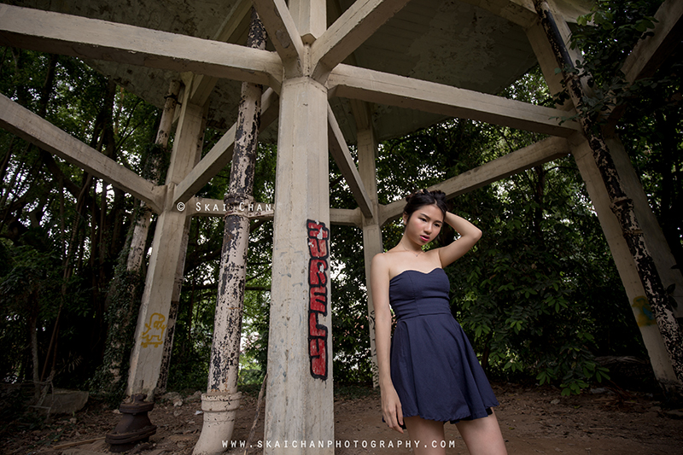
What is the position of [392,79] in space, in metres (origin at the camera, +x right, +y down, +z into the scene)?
(0.63, -1.83, 3.99)

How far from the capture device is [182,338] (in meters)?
10.9

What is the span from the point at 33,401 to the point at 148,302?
214cm

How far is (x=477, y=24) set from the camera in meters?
6.54

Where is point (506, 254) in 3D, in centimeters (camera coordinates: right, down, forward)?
(320, 53, 623)

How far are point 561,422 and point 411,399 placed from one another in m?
4.23

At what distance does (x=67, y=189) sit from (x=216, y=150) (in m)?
7.80

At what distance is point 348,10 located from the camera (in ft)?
10.3

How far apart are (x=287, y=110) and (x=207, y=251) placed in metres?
8.95

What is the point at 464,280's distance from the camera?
274 inches

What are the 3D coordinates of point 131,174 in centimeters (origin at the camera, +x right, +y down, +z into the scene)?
(-376, -95, 579)

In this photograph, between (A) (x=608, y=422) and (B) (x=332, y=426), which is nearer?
(B) (x=332, y=426)

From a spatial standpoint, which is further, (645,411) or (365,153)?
(365,153)

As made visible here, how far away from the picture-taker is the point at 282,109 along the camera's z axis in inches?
135

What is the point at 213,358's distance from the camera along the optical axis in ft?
11.5

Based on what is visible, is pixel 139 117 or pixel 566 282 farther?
pixel 139 117

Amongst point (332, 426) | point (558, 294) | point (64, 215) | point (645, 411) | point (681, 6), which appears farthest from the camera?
point (64, 215)

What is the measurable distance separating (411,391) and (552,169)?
8517mm

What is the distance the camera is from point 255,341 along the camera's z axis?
9156 millimetres

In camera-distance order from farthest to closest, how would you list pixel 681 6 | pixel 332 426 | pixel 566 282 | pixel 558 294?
1. pixel 566 282
2. pixel 558 294
3. pixel 681 6
4. pixel 332 426

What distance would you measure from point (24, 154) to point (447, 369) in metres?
11.2

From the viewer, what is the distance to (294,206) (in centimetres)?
298

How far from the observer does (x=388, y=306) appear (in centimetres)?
153
